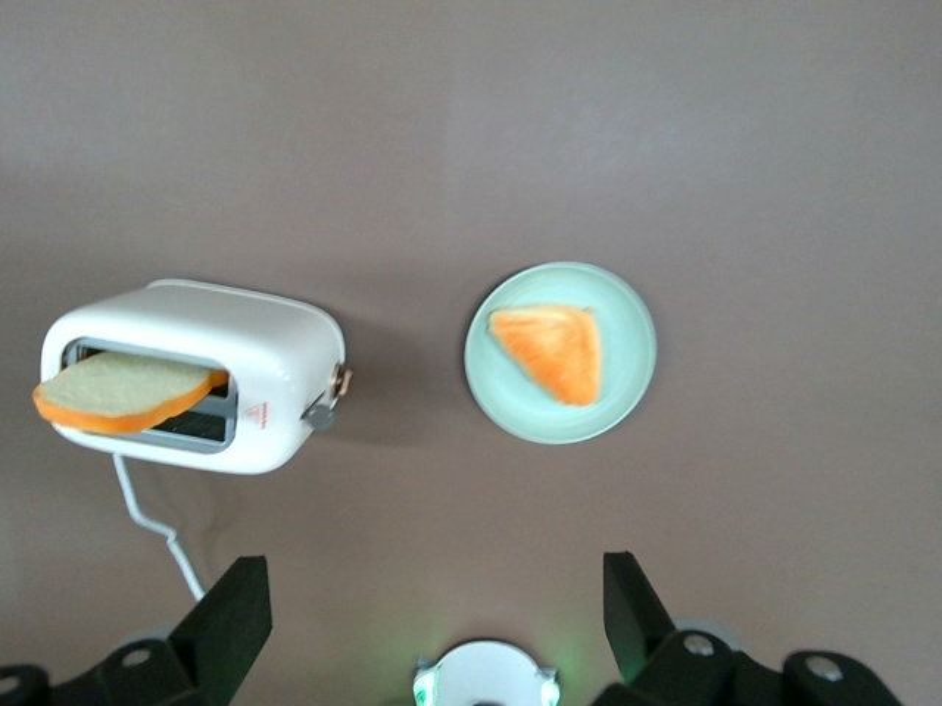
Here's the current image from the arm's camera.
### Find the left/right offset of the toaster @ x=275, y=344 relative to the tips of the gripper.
166 mm left or so.

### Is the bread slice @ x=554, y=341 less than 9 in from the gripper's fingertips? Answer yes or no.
no

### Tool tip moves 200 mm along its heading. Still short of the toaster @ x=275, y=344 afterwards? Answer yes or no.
yes

